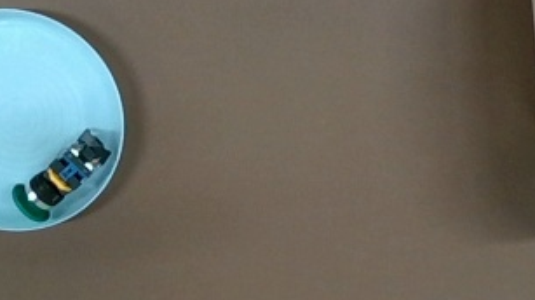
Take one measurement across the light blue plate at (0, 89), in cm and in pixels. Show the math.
Actual span ≈ 18.3 cm
Edge pixels: (11, 9), (11, 229)
Apparent span = 229 − 9 = 220 px
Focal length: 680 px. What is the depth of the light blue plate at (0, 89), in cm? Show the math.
Depth = focal length × actual span ÷ apparent span = 680 × 18.3 ÷ 220 = 56.6 cm
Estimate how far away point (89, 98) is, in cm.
56.2
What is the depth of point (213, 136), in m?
0.57
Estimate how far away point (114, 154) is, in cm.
55.6
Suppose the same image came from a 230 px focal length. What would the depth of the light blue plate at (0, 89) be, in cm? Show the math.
Depth = focal length × actual span ÷ apparent span = 230 × 18.3 ÷ 220 = 19.1 cm
